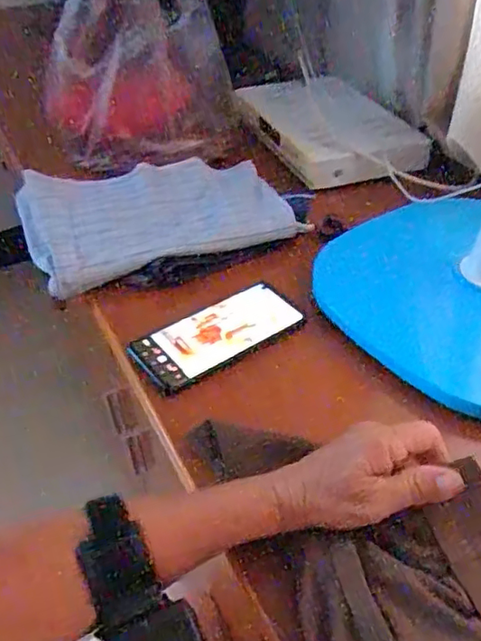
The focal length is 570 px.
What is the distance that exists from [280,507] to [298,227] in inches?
14.88

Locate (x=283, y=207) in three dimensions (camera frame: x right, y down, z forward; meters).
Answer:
(0.051, -0.130, 0.669)

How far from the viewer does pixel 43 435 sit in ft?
1.833

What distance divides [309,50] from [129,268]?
453 mm

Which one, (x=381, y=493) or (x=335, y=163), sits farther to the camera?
(x=335, y=163)

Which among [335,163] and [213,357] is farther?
[335,163]

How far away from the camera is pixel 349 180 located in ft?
2.468

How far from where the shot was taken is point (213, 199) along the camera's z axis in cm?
69.8

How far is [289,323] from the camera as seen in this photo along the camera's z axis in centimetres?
54.4

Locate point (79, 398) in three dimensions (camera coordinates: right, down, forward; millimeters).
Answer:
(-159, 78, 580)

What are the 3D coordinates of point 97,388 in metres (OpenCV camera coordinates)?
(-0.144, 0.070, 0.590)

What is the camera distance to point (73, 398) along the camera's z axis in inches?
22.71

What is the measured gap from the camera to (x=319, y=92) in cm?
89.0

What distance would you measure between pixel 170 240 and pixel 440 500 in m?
0.399

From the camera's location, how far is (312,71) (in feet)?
2.824

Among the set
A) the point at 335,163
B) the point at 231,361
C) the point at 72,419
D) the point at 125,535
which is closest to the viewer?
the point at 125,535

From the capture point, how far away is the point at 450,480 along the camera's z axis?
33.4 centimetres

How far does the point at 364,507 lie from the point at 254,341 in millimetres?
224

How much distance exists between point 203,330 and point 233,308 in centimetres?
4.0

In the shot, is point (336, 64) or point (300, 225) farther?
point (336, 64)

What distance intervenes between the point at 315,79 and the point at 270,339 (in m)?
0.512

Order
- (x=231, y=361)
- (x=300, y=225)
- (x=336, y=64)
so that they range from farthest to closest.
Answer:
(x=336, y=64)
(x=300, y=225)
(x=231, y=361)

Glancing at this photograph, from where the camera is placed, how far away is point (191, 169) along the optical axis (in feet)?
2.392
